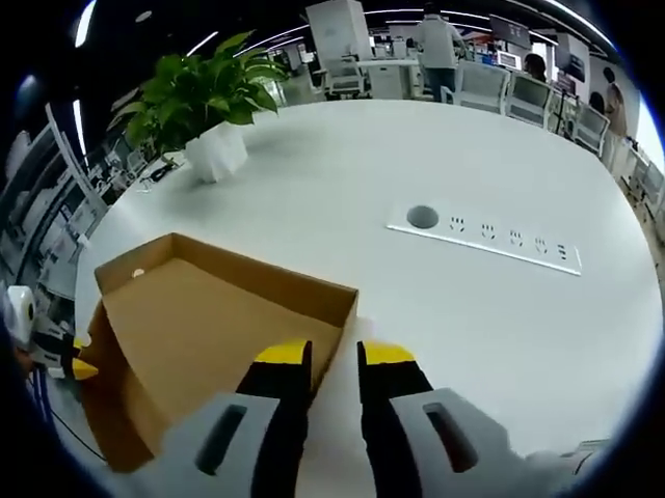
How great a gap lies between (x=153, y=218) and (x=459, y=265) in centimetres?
68.7

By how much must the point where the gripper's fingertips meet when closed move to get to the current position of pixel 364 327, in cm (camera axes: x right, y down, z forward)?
(1.7, 2.0, 6.1)

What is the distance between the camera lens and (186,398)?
0.379 ft

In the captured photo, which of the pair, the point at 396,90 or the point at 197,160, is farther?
the point at 396,90

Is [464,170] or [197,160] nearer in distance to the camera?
[464,170]

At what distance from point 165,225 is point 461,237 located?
0.569m

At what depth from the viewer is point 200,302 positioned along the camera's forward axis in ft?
0.671

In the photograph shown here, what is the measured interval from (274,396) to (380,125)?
560mm

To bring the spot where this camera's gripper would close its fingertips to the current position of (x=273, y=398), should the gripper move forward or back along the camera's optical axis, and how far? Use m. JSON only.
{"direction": "back", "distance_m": 0.069}

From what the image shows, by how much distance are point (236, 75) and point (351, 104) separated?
1.508ft

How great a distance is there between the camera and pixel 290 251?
26.6 centimetres

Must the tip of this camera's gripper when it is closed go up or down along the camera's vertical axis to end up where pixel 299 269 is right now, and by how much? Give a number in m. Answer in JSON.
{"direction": "up", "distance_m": 0.028}

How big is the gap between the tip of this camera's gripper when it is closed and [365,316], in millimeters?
71

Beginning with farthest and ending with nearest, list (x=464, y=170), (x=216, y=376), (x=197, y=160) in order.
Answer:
1. (x=197, y=160)
2. (x=464, y=170)
3. (x=216, y=376)

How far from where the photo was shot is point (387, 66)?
2003mm

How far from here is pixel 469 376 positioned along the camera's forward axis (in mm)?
135

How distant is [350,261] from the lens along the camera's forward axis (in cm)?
23.8

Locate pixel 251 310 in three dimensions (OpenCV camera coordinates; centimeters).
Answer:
(-8.0, 6.5, 19.8)

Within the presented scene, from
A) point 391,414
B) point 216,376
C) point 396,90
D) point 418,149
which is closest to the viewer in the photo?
point 391,414

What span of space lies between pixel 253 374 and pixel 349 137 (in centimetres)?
48.4

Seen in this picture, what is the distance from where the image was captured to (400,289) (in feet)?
0.671

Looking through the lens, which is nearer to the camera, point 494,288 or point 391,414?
point 391,414

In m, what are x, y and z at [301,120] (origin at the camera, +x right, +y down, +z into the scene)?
(-0.101, -0.397, 0.614)

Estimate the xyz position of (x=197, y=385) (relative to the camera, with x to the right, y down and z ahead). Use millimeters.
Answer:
(-113, 117, 128)

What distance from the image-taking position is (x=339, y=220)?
0.928 ft

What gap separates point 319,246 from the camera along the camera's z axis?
0.858 ft

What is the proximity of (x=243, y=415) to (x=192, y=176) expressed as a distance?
68.7 cm
